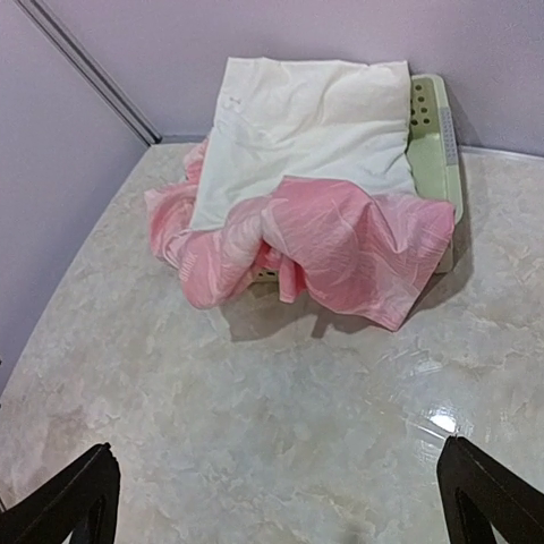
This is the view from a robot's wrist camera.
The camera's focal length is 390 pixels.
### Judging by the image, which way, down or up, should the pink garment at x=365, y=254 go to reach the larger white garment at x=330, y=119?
up

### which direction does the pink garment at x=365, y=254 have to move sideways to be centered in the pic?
left

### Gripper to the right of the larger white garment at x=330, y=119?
no

